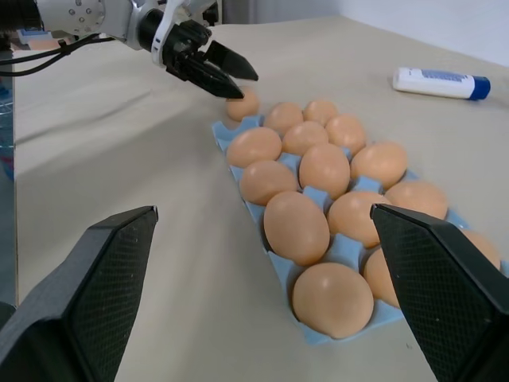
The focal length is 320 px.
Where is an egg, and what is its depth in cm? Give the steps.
Pixel: (332, 302)
Edges: (296, 281), (370, 318)
Size in pixels = sqrt((370 - 296)^2 + (318 - 281)^2) = 83 px
Physical size: about 4.5 cm
Distance = focal length * physical size / size in pixels = 320 * 4.5 / 83 = 17.3 cm
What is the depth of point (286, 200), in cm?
21.9
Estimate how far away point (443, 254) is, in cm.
6.7
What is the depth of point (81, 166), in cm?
32.1
